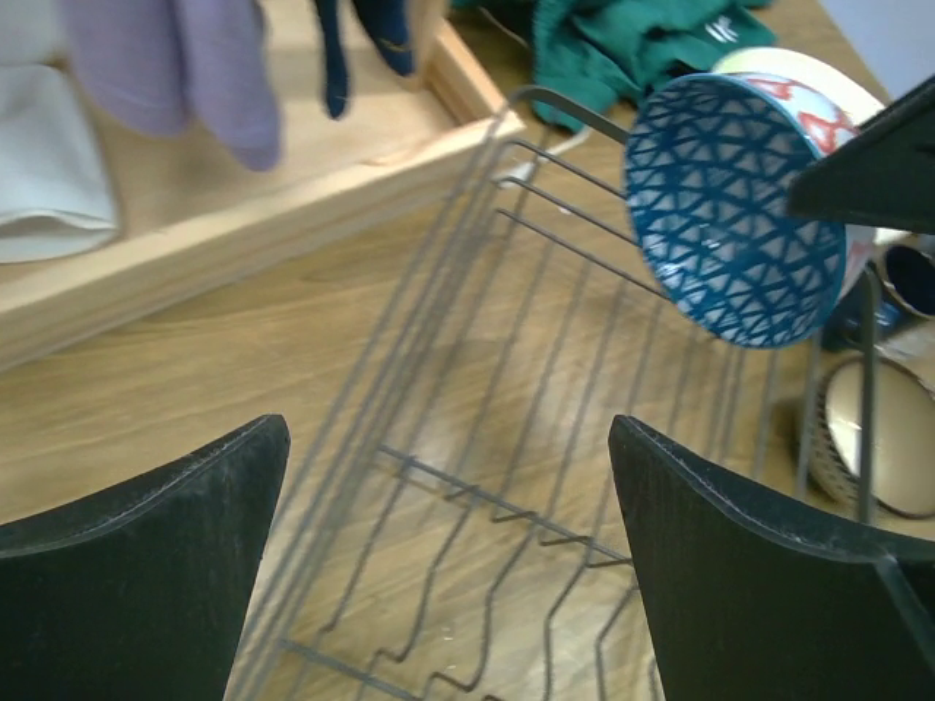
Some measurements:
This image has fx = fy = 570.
Input: What is the forward (approach-axis) distance from the jaw tips to the dark cup, in mm?
Output: 247
Input: what's the side-to-side gap from the fingers to the dark cup
Use mm. Count right as positive.
Output: 337
Input: Compared with the jaws, is the bowl at (719, 145) on the left or the right?
Output: right
Input: How far must the jaws travel forward to reach the level of the bowl at (719, 145), in mm?
Output: 151
